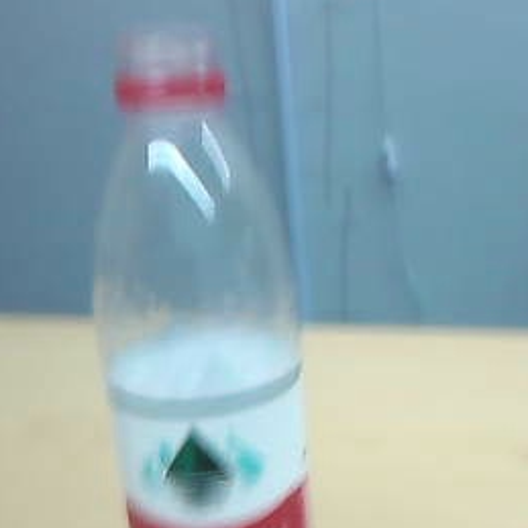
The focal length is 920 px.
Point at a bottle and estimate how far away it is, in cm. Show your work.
Pixel: (194, 294)
Endpoints: (111, 394), (298, 365)
Size in pixels = sqrt((298 - 111)^2 + (394 - 365)^2) = 189 px
Physical size: about 5.8 cm
Depth = focal length * physical size / size in pixels = 920 * 5.8 / 189 = 28.2 cm
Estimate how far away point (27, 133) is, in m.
1.934
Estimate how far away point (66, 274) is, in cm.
203.3
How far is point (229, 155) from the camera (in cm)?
27.1
